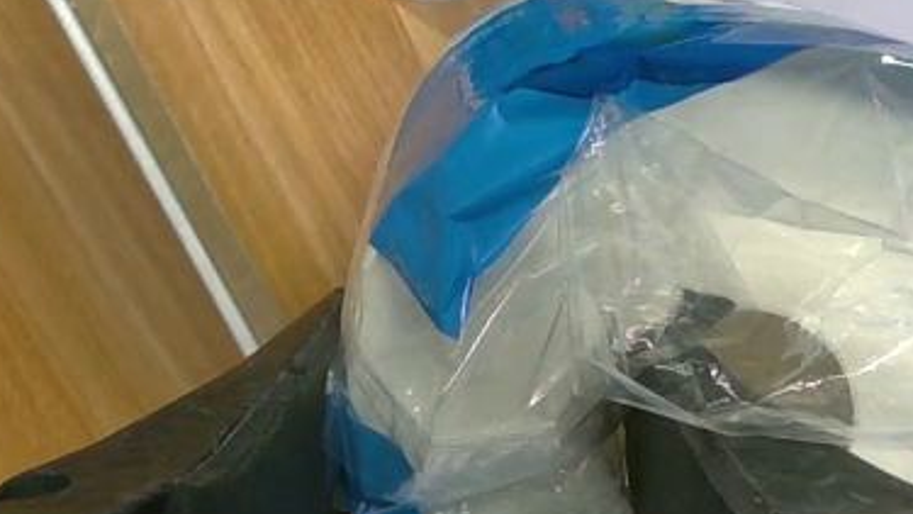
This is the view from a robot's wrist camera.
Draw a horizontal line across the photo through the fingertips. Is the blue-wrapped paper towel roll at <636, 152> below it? No.
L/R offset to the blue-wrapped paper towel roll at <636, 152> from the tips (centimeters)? 1.8 centimeters to the right.
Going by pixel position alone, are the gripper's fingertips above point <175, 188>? No.
